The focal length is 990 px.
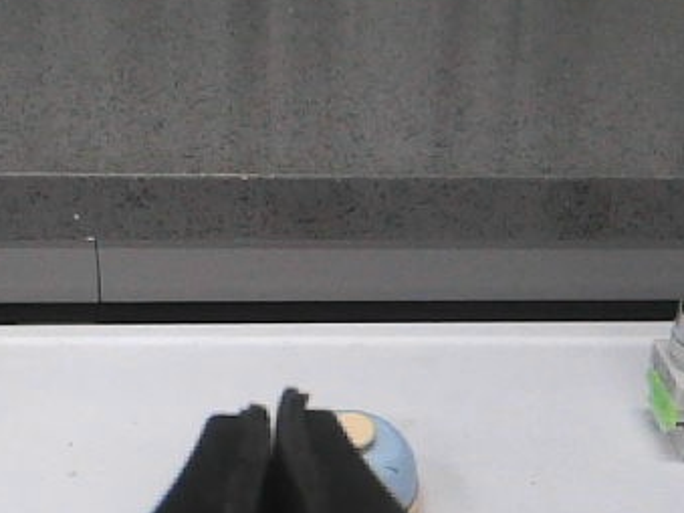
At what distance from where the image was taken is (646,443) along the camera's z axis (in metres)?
0.496

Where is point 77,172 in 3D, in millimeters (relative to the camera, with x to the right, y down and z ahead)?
(-135, -43, 497)

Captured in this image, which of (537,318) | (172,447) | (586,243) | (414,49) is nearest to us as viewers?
(172,447)

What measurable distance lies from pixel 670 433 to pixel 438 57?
0.297 m

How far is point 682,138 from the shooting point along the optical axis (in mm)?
567

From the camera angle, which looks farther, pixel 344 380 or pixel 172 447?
pixel 344 380

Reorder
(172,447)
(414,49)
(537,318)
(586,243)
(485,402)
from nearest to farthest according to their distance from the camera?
(172,447) → (485,402) → (586,243) → (537,318) → (414,49)

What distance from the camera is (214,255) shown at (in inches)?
21.41

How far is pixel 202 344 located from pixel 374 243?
0.360 ft

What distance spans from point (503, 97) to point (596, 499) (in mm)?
255

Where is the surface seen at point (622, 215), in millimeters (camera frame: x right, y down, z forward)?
(147, -22, 535)

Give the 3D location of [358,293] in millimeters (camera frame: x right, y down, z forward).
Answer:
(9, 21, 569)

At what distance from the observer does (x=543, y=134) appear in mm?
565

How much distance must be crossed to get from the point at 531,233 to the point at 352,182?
0.102 metres

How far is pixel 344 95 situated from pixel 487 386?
197 millimetres

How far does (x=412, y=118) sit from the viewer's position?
57.7cm

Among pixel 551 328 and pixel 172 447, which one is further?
pixel 551 328

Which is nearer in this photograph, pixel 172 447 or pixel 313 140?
pixel 172 447

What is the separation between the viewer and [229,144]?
536mm

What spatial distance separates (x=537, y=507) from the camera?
455 millimetres

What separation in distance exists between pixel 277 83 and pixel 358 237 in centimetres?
13.8

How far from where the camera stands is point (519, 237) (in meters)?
0.538

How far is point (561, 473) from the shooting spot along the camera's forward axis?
0.474m
